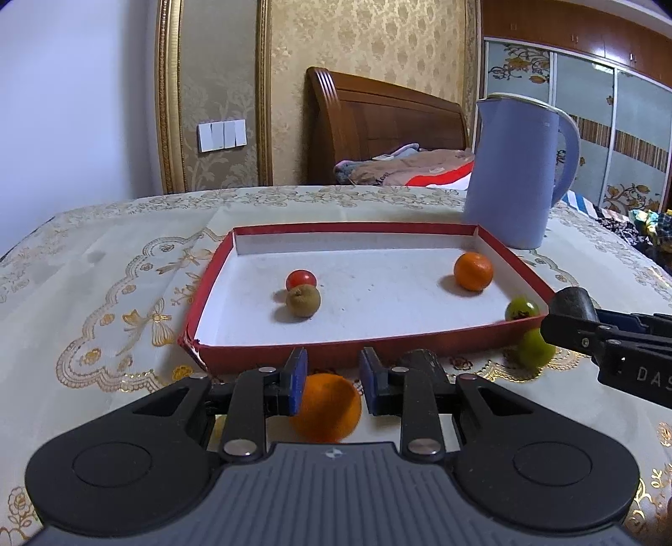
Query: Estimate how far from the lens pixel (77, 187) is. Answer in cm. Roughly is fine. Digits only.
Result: 65
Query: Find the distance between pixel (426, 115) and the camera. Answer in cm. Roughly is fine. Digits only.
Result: 177
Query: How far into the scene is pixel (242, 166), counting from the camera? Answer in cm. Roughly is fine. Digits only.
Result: 100
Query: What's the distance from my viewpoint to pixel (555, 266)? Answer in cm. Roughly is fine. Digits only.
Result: 38
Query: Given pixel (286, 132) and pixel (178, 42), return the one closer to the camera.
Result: pixel (178, 42)
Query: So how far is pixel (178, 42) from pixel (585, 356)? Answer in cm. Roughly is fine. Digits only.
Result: 109
